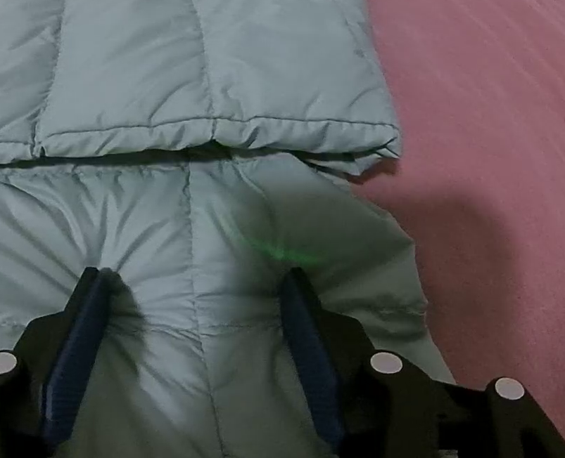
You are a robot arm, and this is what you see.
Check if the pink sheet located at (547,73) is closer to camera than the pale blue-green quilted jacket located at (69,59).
no
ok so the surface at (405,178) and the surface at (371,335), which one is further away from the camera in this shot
the surface at (405,178)
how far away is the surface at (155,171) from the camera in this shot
122 millimeters
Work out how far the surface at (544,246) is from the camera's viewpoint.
141 millimeters
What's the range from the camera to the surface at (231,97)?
127 millimeters
